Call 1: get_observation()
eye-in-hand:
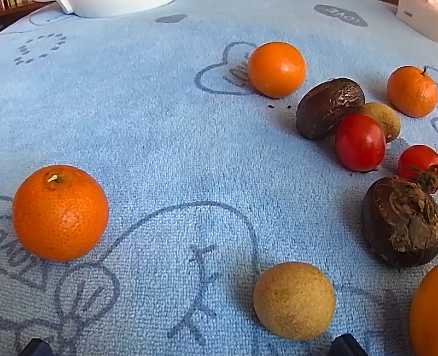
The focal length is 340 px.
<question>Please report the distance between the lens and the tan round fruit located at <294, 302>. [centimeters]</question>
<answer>9.7 cm</answer>
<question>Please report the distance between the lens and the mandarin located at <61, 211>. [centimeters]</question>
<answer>11.0 cm</answer>
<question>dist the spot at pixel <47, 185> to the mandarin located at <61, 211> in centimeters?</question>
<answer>1.2 cm</answer>
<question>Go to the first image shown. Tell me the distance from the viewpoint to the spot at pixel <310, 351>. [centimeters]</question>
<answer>10.1 cm</answer>
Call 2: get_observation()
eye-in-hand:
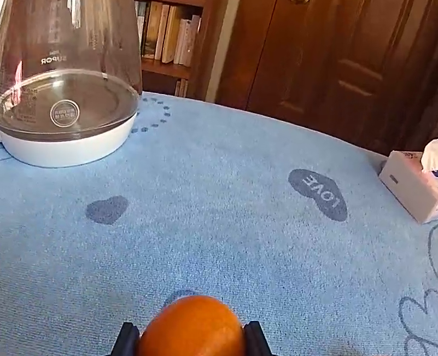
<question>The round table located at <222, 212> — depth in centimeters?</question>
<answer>27.6 cm</answer>
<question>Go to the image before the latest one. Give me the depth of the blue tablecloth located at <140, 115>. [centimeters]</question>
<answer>19.6 cm</answer>
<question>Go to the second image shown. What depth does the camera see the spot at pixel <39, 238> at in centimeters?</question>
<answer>20.7 cm</answer>
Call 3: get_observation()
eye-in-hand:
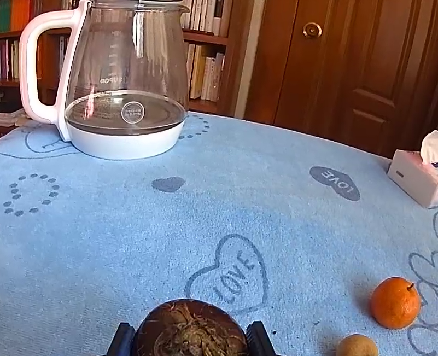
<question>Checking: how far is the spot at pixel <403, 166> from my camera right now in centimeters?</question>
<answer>45.0 cm</answer>
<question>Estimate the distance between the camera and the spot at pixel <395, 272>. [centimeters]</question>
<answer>27.1 cm</answer>
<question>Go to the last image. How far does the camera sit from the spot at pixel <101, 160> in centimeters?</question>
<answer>34.7 cm</answer>
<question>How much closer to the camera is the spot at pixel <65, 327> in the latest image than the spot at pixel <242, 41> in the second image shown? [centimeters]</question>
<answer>107.4 cm</answer>
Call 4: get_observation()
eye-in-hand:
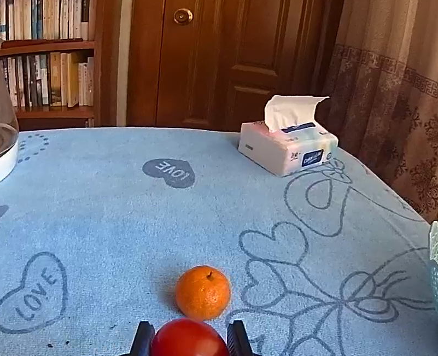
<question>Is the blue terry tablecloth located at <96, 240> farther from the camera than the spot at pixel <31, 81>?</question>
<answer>no</answer>
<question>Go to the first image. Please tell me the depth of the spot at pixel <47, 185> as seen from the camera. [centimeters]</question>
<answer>11.2 cm</answer>
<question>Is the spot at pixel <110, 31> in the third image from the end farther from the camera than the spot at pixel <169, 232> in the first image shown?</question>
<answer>yes</answer>
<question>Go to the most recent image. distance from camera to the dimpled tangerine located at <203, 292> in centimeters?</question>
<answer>21.7 cm</answer>
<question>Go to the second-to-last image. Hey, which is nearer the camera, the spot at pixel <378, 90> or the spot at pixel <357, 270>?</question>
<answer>the spot at pixel <357, 270></answer>
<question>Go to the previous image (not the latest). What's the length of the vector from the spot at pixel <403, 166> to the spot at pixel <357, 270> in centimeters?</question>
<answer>26.2 cm</answer>
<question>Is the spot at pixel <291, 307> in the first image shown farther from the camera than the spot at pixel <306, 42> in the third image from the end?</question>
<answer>no</answer>
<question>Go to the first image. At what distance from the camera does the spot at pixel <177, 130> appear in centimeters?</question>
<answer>18.6 cm</answer>
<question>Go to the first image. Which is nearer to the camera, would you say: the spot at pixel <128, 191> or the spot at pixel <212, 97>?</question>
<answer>the spot at pixel <128, 191></answer>
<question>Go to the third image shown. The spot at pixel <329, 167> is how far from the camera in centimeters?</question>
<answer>44.9 cm</answer>
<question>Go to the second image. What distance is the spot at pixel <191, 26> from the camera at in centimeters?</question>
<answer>105.5 cm</answer>
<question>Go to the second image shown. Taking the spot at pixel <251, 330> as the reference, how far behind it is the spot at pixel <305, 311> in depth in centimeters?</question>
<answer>10.9 cm</answer>
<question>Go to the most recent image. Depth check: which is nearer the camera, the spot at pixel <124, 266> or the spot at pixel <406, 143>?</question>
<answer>the spot at pixel <124, 266></answer>
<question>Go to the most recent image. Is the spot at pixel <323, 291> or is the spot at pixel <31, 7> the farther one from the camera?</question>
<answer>the spot at pixel <31, 7></answer>
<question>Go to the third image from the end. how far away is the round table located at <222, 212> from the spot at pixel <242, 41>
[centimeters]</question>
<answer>112.2 cm</answer>
